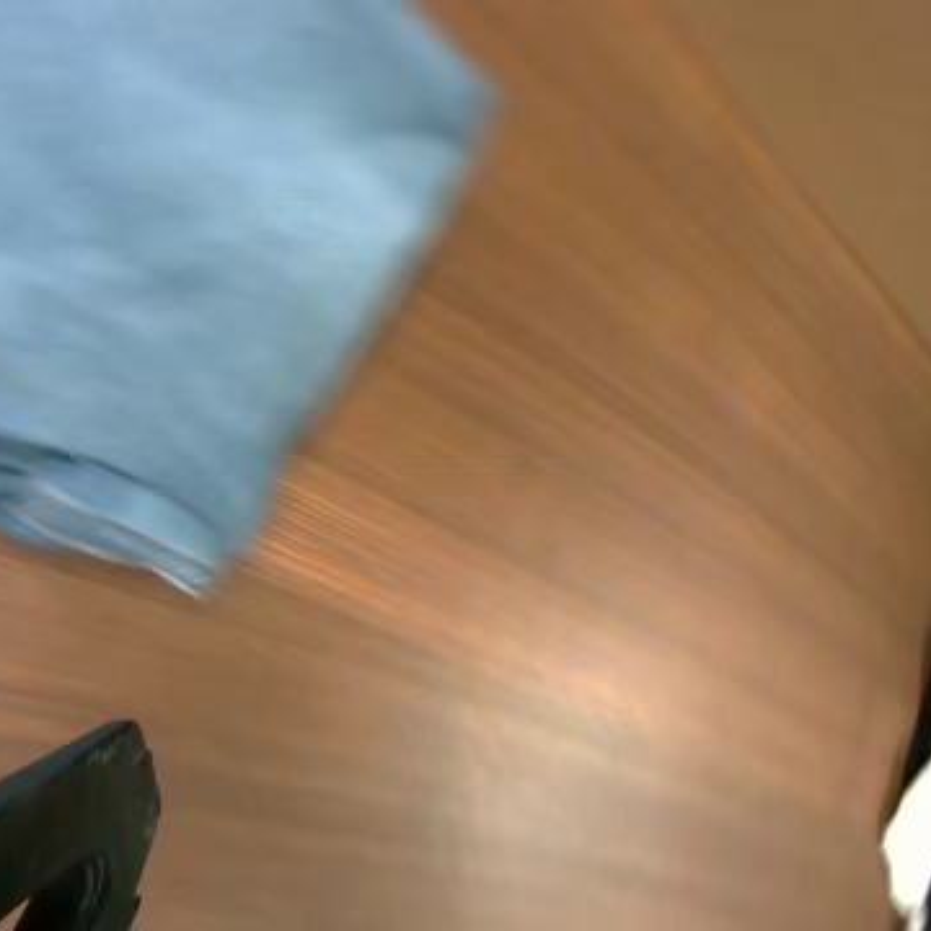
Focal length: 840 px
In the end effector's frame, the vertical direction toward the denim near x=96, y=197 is up.
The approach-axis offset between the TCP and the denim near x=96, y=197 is 0.180 m.
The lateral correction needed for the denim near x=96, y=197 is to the left.
